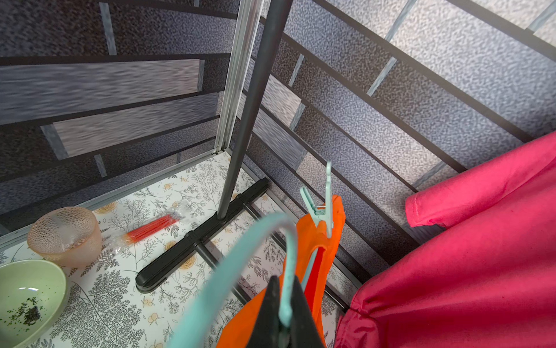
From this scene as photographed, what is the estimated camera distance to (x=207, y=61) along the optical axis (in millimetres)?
475

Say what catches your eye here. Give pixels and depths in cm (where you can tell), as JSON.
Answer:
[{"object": "teal hanger", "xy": [241, 240]}, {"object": "orange t-shirt", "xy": [339, 228]}, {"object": "mint clothespin", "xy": [326, 208], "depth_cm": 19.8}]

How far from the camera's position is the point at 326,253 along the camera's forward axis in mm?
179

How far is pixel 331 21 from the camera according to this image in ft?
1.251

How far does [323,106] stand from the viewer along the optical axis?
457mm

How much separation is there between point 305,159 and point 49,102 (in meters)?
0.502

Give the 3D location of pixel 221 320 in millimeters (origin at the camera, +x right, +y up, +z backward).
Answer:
(-121, -279, -396)

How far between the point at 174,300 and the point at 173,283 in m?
0.029

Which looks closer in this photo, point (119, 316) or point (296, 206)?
point (119, 316)

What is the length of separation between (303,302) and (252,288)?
0.441 m

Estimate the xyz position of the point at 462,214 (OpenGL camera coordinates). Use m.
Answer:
(0.293, -0.063, -0.316)

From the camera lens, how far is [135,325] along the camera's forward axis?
34.6 centimetres

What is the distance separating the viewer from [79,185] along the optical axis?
1.429 feet

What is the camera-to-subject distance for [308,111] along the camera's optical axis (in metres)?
0.484

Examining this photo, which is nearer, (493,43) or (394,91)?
(493,43)

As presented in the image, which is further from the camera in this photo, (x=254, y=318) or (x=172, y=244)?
(x=172, y=244)

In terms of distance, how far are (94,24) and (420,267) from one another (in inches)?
25.61

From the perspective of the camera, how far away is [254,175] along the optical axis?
67.0cm
